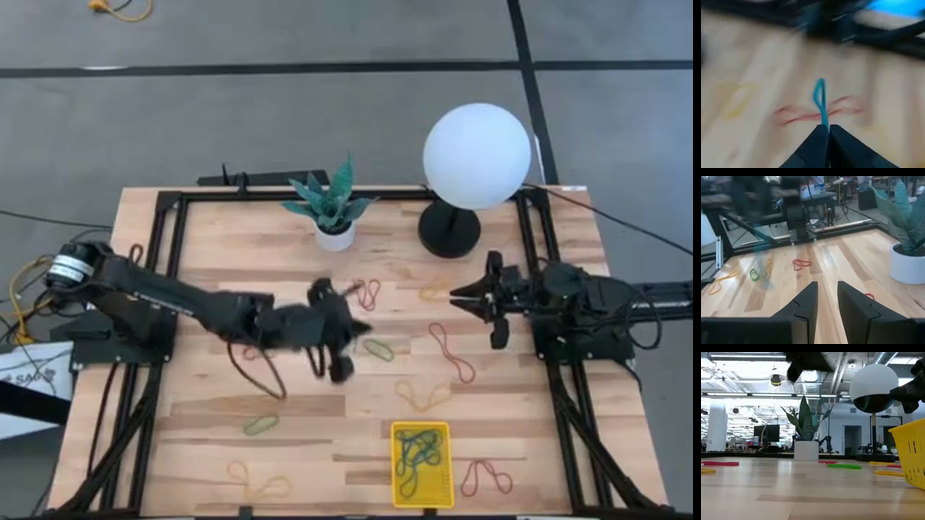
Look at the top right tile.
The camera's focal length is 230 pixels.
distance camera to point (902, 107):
41.1cm
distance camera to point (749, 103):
38.1cm
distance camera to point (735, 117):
35.9cm
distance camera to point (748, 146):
32.7cm
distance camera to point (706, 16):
54.9cm
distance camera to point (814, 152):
7.6cm
